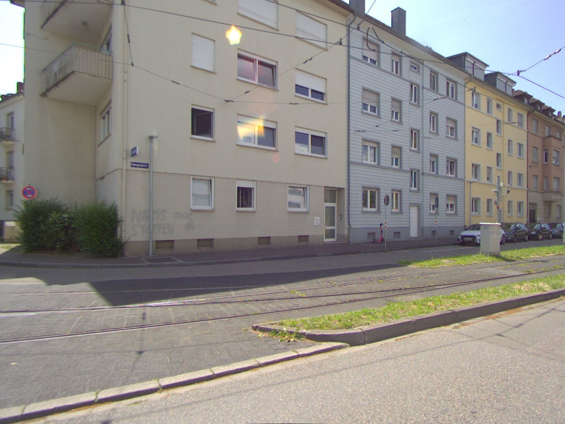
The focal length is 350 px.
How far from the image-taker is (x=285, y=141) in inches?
719

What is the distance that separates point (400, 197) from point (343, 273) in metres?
16.5

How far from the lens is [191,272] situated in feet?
32.2

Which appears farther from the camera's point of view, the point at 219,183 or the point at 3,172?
the point at 3,172

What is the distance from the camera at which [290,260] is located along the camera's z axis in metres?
12.6

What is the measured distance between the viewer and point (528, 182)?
39.3m

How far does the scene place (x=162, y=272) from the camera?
380 inches

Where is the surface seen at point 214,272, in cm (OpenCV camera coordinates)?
(-177, 153, 915)

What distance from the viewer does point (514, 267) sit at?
10.9 m

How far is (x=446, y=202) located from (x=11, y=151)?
113ft

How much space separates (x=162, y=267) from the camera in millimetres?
10708

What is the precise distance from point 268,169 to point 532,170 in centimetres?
3720

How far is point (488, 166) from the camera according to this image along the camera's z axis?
109 ft

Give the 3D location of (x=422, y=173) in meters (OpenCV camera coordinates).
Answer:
(10.62, -2.79, 26.05)

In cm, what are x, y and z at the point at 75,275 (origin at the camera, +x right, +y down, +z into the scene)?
(-544, 159, 928)

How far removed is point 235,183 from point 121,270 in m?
7.69

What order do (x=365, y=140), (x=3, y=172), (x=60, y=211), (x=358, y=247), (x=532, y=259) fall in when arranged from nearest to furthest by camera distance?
(x=532, y=259) < (x=60, y=211) < (x=358, y=247) < (x=365, y=140) < (x=3, y=172)

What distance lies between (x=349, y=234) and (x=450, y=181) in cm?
1281

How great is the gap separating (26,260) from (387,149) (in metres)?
20.4

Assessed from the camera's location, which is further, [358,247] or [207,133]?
[358,247]

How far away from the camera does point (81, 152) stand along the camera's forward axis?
1730 cm

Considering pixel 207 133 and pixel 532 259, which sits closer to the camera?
pixel 532 259

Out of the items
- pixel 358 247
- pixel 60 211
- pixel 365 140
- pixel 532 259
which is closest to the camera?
pixel 532 259
